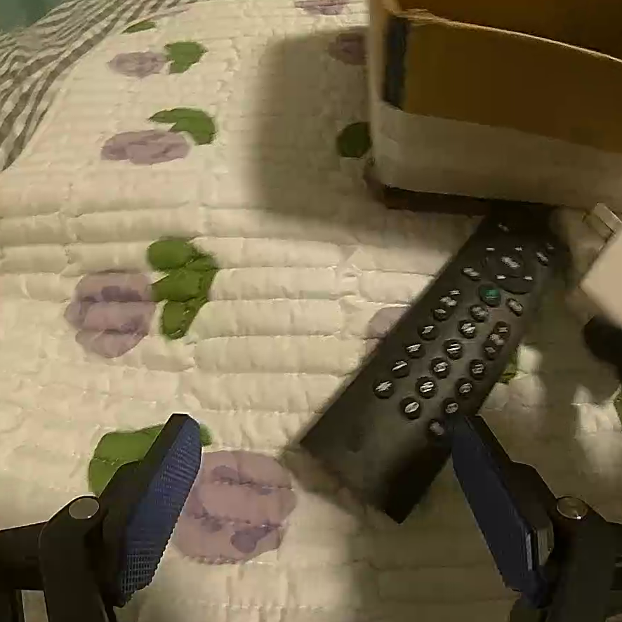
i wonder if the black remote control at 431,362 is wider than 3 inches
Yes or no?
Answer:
No.
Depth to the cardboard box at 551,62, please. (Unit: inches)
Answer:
4.5 inches.
